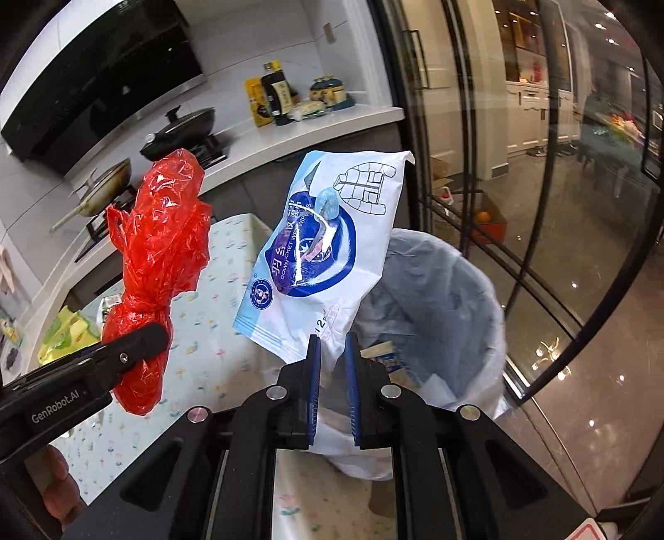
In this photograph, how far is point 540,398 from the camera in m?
0.668

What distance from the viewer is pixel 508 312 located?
673 millimetres

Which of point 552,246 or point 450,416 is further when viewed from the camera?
point 552,246

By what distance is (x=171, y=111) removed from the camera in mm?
599

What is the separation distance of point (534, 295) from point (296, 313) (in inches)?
26.44

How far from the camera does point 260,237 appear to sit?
47.0 cm

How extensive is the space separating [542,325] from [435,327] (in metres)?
0.436

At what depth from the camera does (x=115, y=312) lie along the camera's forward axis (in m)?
0.116

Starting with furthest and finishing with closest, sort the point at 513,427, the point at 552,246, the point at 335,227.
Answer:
the point at 513,427 > the point at 552,246 > the point at 335,227

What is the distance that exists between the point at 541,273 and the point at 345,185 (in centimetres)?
62.0

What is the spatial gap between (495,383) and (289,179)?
705 millimetres

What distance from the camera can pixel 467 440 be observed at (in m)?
0.053

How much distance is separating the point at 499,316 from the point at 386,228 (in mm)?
155

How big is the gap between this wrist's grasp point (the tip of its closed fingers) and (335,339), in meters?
0.006

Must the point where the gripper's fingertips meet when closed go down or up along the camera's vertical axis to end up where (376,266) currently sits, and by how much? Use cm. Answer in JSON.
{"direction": "up", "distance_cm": 4.3}

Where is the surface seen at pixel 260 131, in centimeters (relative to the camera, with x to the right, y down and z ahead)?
(-30.0, -60.9, 89.9)

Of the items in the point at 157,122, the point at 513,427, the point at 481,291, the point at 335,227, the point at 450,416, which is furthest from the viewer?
the point at 157,122

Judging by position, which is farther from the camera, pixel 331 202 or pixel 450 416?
pixel 331 202

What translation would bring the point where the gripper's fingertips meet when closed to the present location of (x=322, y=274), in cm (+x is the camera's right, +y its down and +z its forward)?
(-0.7, -3.9, 0.9)

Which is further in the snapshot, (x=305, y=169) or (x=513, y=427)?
(x=513, y=427)

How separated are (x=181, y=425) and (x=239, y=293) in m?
0.278

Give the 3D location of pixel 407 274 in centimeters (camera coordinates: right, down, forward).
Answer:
(10.2, -0.8, 34.6)

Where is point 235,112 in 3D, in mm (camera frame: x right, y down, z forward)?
(-450, -768, 938)

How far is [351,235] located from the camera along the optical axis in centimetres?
13.5

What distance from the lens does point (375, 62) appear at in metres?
0.584

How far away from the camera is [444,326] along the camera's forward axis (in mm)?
357

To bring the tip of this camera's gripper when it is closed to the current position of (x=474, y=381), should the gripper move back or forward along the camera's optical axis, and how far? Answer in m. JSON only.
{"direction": "forward", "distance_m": 0.041}
